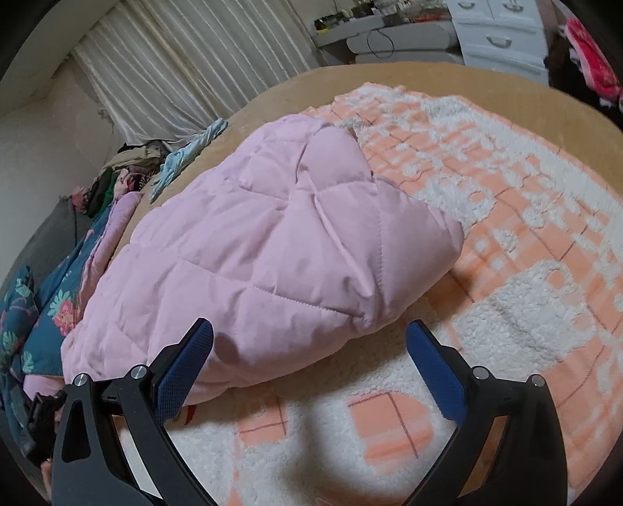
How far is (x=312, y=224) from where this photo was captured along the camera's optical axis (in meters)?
0.13

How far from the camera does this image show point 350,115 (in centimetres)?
36.3

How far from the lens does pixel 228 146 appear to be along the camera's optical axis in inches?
27.16

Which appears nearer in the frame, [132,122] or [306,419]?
[306,419]

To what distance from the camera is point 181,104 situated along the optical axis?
1.86 meters

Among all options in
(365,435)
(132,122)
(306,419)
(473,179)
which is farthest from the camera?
(132,122)

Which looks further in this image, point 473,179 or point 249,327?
point 473,179

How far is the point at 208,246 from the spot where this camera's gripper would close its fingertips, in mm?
79

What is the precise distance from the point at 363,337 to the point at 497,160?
0.716 ft

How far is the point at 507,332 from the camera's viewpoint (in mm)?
99

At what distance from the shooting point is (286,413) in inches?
5.54

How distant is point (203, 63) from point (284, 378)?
2.75 m

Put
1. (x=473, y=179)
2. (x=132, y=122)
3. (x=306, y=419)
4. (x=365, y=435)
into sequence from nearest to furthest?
1. (x=365, y=435)
2. (x=306, y=419)
3. (x=473, y=179)
4. (x=132, y=122)

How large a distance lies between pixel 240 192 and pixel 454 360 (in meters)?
0.17

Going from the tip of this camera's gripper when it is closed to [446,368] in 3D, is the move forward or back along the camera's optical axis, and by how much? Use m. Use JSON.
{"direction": "back", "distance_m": 0.060}

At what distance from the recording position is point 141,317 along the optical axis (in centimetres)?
13.5

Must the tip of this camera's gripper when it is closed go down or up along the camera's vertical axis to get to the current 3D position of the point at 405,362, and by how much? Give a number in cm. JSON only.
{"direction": "down", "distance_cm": 2.9}

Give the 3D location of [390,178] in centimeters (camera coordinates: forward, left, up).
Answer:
(22.5, -8.3, 7.9)

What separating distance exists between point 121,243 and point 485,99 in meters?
1.29

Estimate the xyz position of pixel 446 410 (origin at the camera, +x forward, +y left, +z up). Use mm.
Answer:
(62, -49, -55)

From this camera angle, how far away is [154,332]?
5.13 inches

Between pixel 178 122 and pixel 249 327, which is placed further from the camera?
pixel 178 122

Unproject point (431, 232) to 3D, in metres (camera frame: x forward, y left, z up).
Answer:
(0.109, -0.061, 0.012)

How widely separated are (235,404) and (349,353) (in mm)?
104

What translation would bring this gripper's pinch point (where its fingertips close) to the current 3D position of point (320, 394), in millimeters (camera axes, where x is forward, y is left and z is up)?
(11, -6, -56)

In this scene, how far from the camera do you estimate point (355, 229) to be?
115mm
